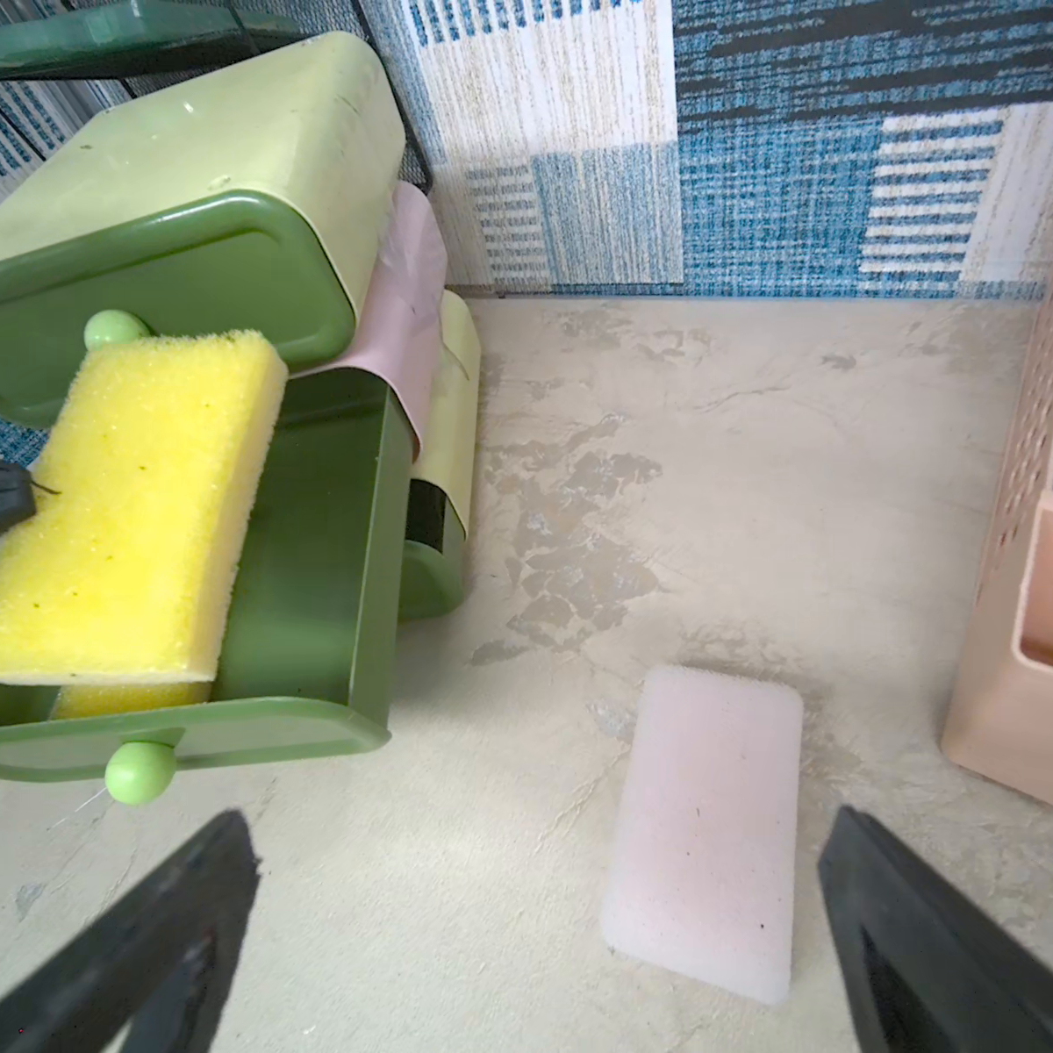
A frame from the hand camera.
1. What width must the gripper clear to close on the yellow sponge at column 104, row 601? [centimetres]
About 6.8 centimetres.
